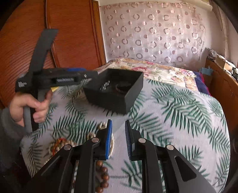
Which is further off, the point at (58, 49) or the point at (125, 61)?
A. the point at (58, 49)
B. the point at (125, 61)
B.

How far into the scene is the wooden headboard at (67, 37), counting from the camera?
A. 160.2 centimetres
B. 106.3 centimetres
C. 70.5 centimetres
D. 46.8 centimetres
C.

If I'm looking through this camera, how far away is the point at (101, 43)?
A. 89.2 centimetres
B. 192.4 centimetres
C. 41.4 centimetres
B.

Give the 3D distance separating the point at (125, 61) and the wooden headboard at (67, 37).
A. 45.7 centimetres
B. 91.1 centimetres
B.

